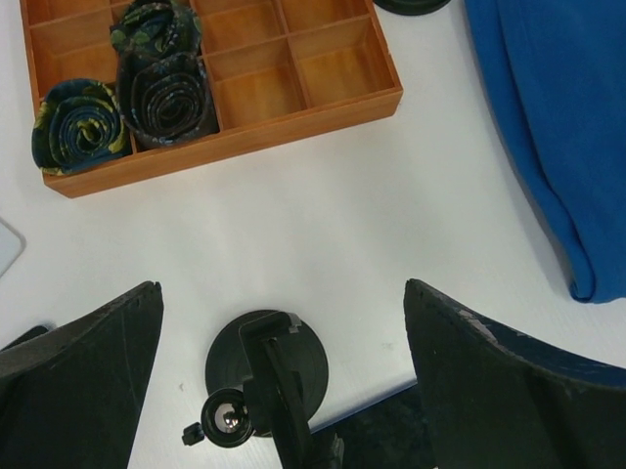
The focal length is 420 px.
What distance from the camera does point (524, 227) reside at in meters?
0.424

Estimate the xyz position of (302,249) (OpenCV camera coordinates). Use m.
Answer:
(-0.011, 0.015, 0.414)

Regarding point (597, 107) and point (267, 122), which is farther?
point (597, 107)

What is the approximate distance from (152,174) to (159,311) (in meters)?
0.310

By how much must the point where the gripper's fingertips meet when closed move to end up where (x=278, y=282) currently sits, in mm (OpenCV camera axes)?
(-23, 28, 258)

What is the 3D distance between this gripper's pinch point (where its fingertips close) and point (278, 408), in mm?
69

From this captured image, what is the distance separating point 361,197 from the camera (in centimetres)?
42.6

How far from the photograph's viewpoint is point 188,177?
0.427 meters

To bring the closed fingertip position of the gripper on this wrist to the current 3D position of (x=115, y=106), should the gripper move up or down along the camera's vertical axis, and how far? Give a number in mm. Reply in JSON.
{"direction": "up", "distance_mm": 130}

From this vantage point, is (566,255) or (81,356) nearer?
(81,356)

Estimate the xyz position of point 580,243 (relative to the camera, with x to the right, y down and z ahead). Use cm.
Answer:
(23.6, 0.8, 38.6)

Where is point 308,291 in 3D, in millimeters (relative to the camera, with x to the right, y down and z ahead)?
(-5, 55, 406)

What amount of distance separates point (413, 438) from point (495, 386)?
12.98 inches

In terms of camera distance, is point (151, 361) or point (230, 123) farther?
point (230, 123)

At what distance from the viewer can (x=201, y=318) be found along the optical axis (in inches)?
15.69

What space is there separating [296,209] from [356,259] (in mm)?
77

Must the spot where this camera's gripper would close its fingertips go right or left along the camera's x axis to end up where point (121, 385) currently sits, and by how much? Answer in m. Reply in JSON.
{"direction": "left", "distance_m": 0.039}

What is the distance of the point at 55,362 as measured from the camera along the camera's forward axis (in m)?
0.077

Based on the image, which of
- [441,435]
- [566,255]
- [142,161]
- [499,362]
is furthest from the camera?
[566,255]

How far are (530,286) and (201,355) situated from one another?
1.042 ft

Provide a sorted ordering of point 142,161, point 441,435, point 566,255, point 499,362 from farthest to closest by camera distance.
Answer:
point 566,255, point 142,161, point 441,435, point 499,362

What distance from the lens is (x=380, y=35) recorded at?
0.411 meters

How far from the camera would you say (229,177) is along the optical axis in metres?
0.428

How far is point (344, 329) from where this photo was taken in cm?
39.9

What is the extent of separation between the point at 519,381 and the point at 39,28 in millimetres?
511

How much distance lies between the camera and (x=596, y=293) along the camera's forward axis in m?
0.378

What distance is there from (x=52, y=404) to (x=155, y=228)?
36.0 cm
